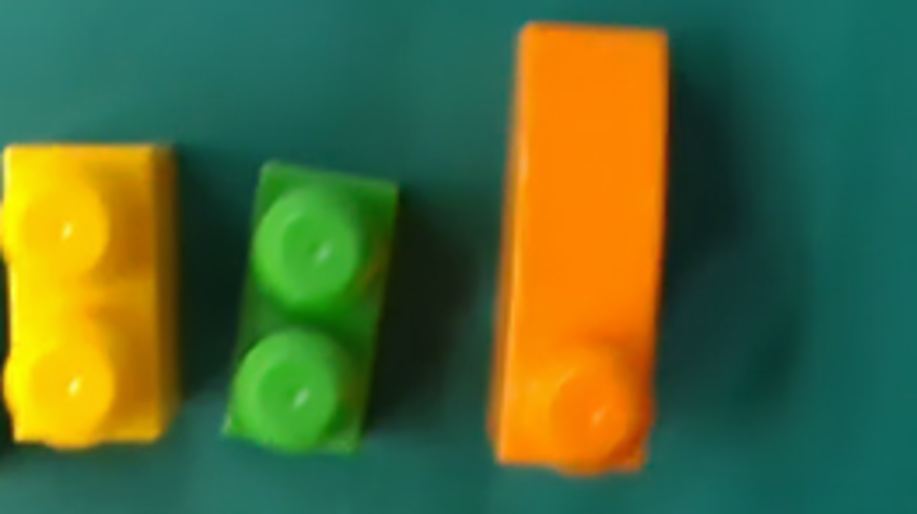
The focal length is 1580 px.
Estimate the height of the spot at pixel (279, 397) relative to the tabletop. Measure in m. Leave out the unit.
0.039
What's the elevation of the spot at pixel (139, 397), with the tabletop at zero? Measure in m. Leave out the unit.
0.042
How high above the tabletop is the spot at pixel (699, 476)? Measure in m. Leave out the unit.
0.000
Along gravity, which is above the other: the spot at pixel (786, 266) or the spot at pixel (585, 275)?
spot at pixel (585, 275)
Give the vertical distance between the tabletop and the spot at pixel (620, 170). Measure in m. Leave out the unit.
0.034
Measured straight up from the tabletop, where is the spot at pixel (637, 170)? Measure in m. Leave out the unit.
0.034
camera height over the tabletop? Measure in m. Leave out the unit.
0.372
